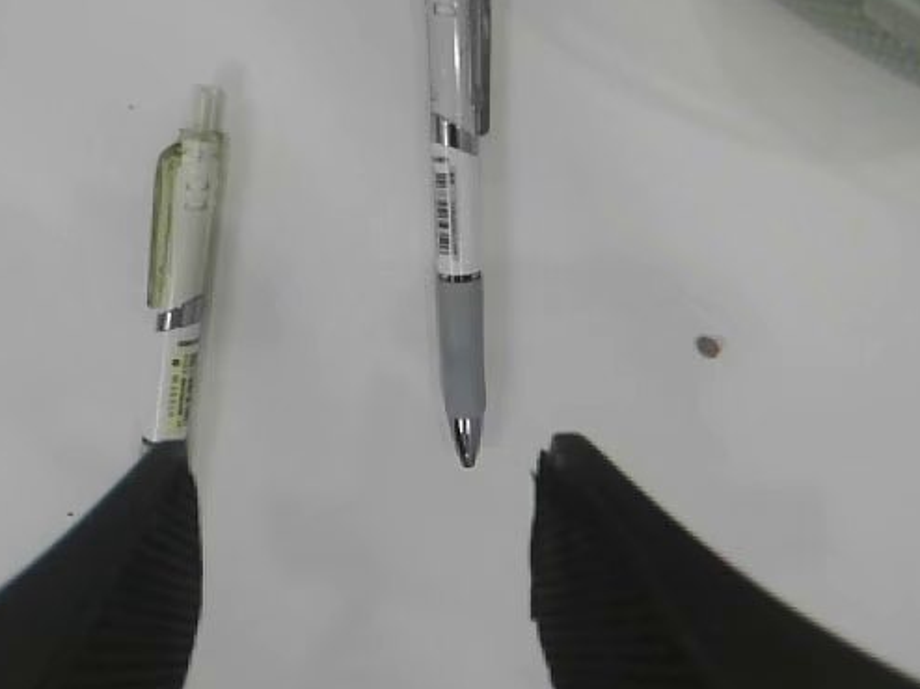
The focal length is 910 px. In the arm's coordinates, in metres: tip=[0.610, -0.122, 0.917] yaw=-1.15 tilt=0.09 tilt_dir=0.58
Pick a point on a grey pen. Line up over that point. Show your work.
Grey pen: pixel (451, 215)
Where the gripper would land: (357, 211)
Error right in the image ≈ 0.024 m
Error up in the image ≈ 0.001 m
Image right, in the arm's axes = (cos(yaw), sin(yaw)) = (cos(-1.15), sin(-1.15)) = (0.408, -0.913)
Image up, in the arm's axes = (-sin(yaw), cos(yaw)) = (0.913, 0.408)
Move = error right * image right + error up * image up = 0.024 * (0.408, -0.913) + 0.001 * (0.913, 0.408) = (0.011, -0.022) m
Goal = tip + move = (0.610, -0.122) + (0.011, -0.022) = (0.621, -0.144) m
Length of the move = sqrt(0.011^2 + (-0.022)^2) = 0.025 m
Already lined up (within 0.02 m)? 0.025 >= 0.02, so no
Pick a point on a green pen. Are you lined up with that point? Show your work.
Green pen: pixel (183, 261)
Where the gripper would land: (357, 211)
Error right in the image ≈ -0.045 m
Error up in the image ≈ -0.012 m
Image right, in the arm's axes = (cos(yaw), sin(yaw)) = (cos(-1.15), sin(-1.15)) = (0.408, -0.913)
Image up, in the arm's axes = (-sin(yaw), cos(yaw)) = (0.913, 0.408)
Move = error right * image right + error up * image up = -0.045 * (0.408, -0.913) + (-0.012) * (0.913, 0.408) = (-0.029, 0.036) m
Goal = tip + move = (0.610, -0.122) + (-0.029, 0.036) = (0.581, -0.086) m
Length of the move = sqrt((-0.029)^2 + 0.036^2) = 0.046 m
Lined up (within 0.02 m)? 0.046 >= 0.02, so no
